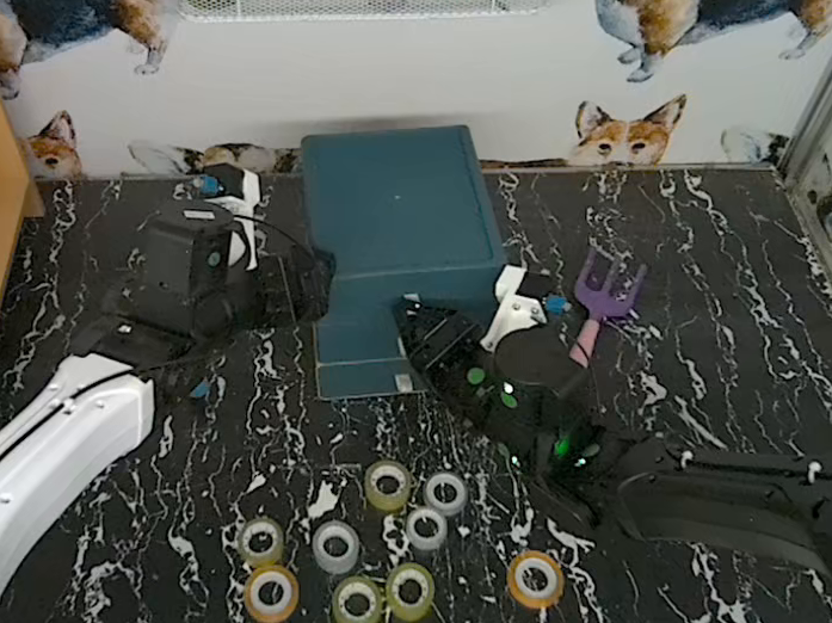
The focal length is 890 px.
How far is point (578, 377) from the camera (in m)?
0.66
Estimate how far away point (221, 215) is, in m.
0.68
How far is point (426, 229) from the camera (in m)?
0.88
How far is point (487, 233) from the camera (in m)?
0.88
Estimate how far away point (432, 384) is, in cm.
78.1
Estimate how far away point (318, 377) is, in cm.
97.7
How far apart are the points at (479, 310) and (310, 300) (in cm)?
15.3
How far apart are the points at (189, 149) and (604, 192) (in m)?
0.58
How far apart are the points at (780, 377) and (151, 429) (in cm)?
76.2
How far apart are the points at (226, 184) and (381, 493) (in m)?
0.38
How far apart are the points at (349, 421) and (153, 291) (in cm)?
40.3
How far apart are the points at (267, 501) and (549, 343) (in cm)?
40.1
